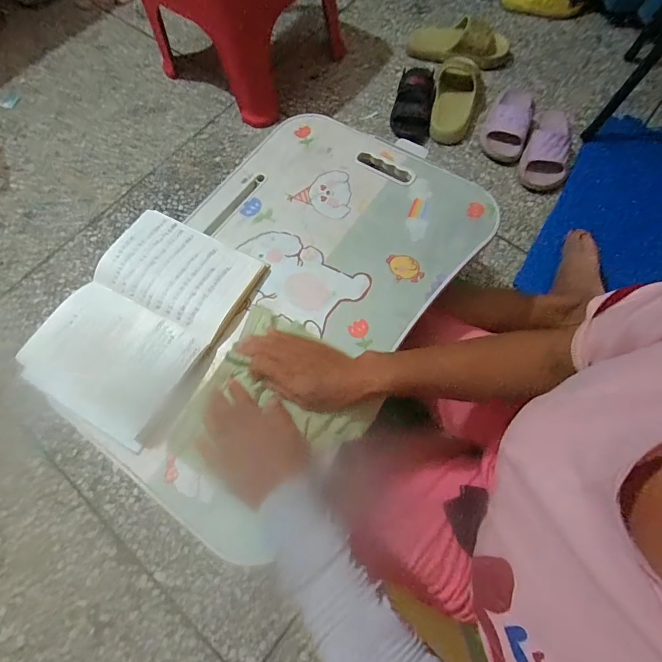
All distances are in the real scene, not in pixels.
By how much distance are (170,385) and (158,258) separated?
0.178 metres

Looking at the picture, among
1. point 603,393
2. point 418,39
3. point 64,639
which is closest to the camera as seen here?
point 603,393

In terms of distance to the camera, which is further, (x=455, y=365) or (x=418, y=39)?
(x=418, y=39)

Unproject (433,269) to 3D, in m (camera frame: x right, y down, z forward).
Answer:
(0.137, -0.081, 0.518)

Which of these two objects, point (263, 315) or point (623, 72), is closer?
point (263, 315)

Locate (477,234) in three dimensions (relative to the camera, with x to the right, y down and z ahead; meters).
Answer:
(0.199, -0.131, 0.529)

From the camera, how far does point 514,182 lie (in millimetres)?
804

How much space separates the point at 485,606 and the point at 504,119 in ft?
2.929

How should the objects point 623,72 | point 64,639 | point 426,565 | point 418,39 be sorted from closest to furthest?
1. point 426,565
2. point 64,639
3. point 623,72
4. point 418,39

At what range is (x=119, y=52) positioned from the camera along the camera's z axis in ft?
3.377

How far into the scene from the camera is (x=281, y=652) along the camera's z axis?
57.5 cm

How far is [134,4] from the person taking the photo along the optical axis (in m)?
1.063

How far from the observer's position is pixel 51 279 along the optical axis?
32.11 inches

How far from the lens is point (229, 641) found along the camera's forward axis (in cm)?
58.7

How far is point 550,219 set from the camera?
781mm

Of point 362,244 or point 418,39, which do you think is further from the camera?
point 418,39

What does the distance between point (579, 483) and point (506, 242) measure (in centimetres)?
62.9

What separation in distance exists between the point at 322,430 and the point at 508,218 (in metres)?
0.615

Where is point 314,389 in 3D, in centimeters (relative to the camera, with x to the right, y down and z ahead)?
(-1.9, 6.8, 45.3)

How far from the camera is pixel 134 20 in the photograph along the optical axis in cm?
106.4

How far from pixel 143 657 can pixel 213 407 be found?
0.439 metres

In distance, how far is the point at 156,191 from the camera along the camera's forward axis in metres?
0.890

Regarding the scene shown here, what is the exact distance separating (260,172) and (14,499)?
69.2cm
